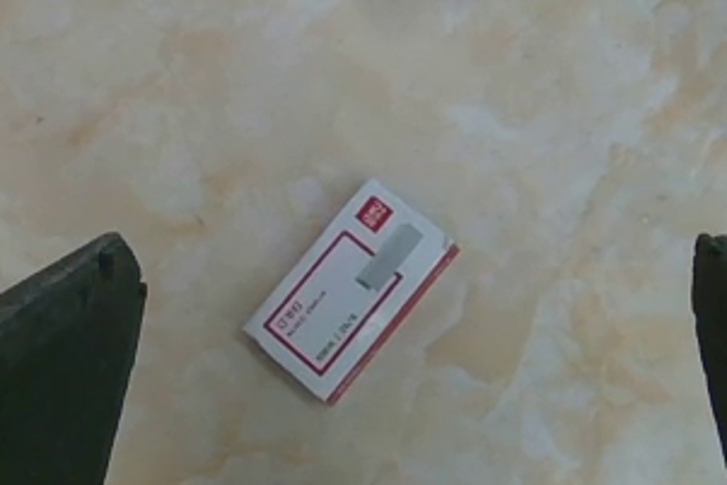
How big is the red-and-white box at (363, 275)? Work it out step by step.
Physical size ≈ 6.7 cm
Opposite edges: (286, 368), (416, 212)
Size in the image = √((416 - 286)² + (368 - 212)²) = 203 px
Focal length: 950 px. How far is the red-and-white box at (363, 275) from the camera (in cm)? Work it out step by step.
Depth = focal length · physical size / size in the image = 950 · 6.7 / 203 = 31.4 cm
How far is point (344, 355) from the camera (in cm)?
31.2
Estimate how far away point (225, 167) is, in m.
0.346
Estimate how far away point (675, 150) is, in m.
0.331
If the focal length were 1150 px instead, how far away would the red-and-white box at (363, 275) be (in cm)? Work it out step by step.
Depth = focal length · physical size / size in the image = 1150 · 6.7 / 203 = 38.0 cm
